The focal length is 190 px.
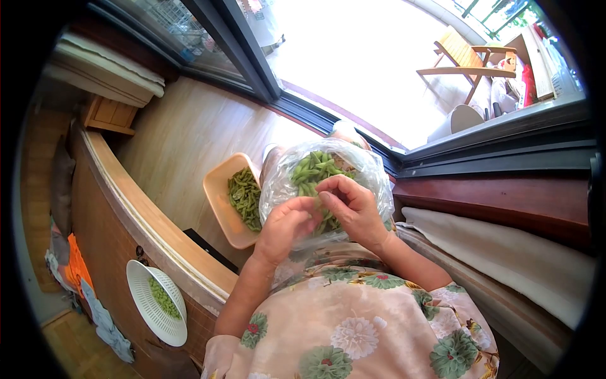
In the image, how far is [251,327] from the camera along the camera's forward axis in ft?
0.699

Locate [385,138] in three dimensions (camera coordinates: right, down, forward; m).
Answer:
(0.350, -0.285, 0.799)

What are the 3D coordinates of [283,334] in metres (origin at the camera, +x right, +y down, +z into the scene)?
(-0.032, 0.163, 0.196)

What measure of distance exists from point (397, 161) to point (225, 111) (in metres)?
0.918

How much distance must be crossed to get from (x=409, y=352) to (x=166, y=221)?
0.782 meters

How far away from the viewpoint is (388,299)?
20.8 centimetres

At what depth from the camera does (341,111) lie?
0.827 metres

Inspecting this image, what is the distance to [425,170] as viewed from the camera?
0.577 meters

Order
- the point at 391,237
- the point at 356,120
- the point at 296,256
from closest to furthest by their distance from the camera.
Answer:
the point at 391,237, the point at 296,256, the point at 356,120

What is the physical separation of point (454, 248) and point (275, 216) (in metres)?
0.424

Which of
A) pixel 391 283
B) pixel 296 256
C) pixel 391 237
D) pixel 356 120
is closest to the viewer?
pixel 391 283

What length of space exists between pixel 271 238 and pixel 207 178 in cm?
54.8

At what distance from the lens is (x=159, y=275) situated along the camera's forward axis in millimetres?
357

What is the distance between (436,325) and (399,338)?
6.2 centimetres

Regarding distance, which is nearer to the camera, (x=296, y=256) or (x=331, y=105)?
(x=296, y=256)

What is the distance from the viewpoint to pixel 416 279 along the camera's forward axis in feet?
0.915

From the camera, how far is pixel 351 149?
0.354m

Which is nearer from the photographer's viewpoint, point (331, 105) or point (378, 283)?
point (378, 283)

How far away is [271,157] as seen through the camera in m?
0.434

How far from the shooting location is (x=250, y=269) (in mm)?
282

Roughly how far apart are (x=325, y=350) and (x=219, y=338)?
0.646 feet

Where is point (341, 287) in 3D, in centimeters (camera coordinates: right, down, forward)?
(4.5, 11.9, 24.6)

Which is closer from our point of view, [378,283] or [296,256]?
[378,283]
